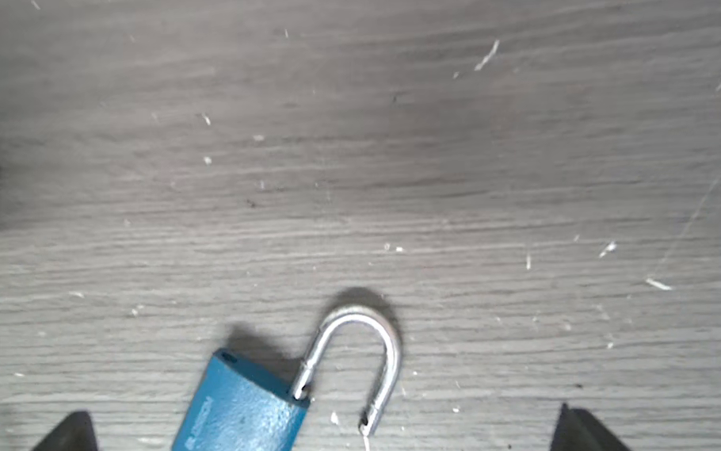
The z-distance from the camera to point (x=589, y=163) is 19 centimeters.
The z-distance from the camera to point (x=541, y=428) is 19 centimeters.
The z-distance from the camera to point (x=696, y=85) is 18 centimeters.
